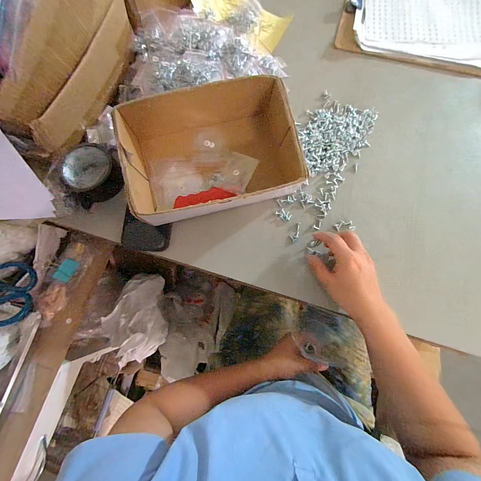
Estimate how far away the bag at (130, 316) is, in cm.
68.3
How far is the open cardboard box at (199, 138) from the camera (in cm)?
38.6
